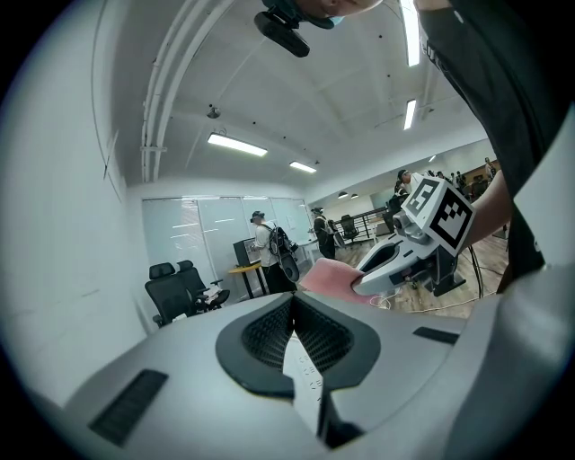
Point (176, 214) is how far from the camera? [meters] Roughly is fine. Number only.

2.16

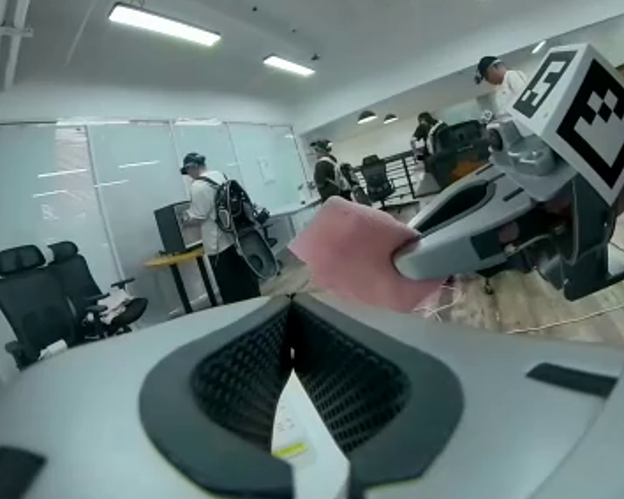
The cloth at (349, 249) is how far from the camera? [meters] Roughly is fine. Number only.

0.21

